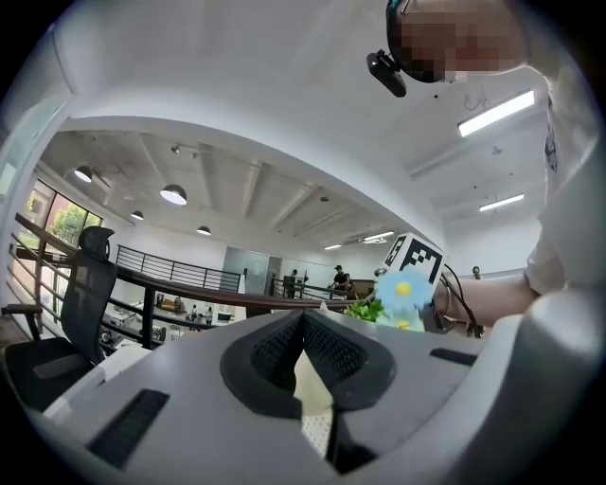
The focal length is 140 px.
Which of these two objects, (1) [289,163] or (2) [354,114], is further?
(2) [354,114]

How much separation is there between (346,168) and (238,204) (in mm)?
5041

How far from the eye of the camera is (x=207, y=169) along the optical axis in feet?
11.485

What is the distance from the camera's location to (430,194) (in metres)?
2.778

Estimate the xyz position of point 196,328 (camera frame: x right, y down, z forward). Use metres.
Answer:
(-0.648, 0.550, 0.681)

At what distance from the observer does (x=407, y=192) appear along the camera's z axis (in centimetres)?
225.1

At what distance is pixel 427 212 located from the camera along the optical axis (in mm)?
2660

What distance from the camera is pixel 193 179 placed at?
371.1 cm

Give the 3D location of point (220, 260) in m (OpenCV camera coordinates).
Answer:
(-3.636, 0.916, 5.871)

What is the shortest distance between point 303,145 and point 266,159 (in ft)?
1.288

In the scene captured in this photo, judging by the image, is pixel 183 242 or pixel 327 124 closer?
pixel 327 124

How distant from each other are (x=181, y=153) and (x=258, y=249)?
16.005 ft

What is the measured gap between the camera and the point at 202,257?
5529 millimetres

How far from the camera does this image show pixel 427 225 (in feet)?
8.092

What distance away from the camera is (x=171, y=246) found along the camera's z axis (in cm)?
495.4

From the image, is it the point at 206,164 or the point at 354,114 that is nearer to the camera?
the point at 354,114

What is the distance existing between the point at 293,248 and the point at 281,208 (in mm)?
2308

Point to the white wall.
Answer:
(315, 427)

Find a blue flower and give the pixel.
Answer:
(402,291)
